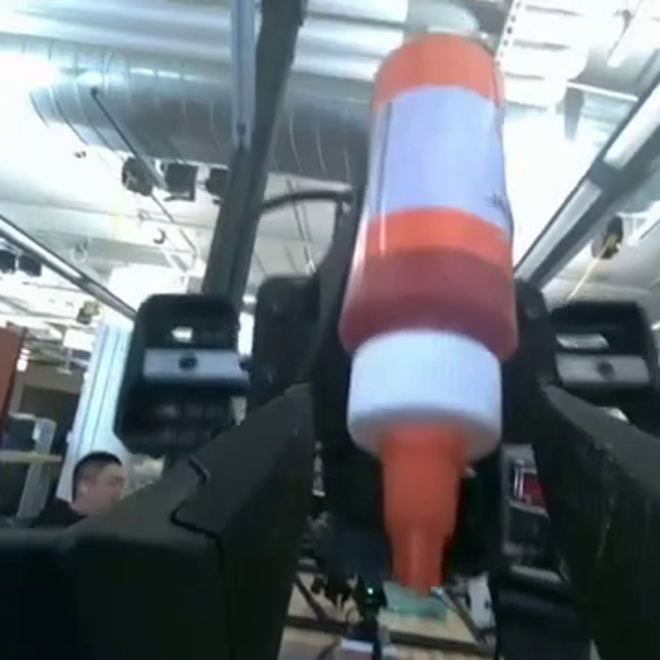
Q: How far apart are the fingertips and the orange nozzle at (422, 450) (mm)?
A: about 4 mm
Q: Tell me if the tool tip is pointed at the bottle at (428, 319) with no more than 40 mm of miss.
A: yep
